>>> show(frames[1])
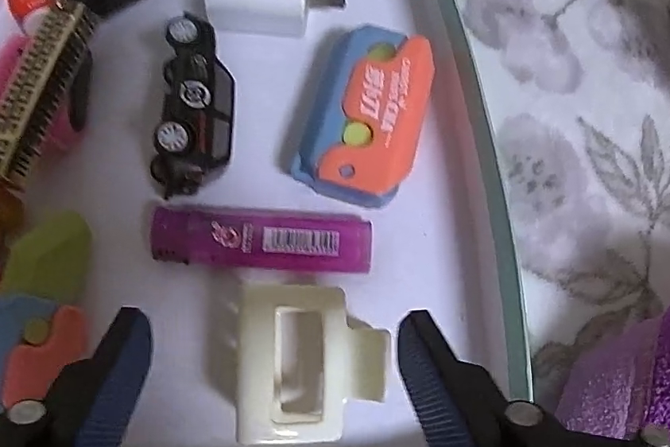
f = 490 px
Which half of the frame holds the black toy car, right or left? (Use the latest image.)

left

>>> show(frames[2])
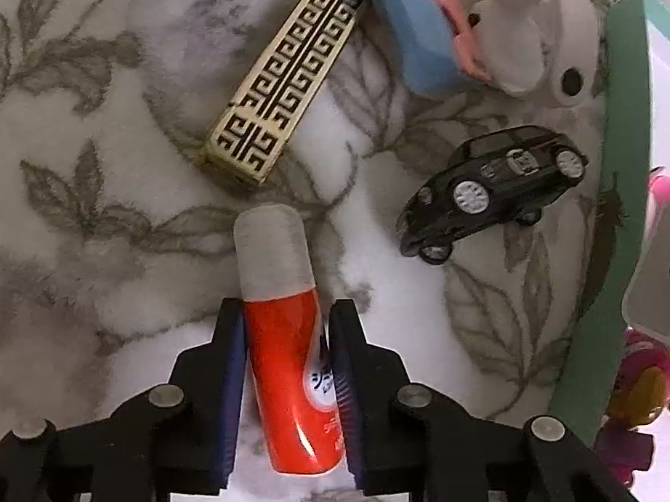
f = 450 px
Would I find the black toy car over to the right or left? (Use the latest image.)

right

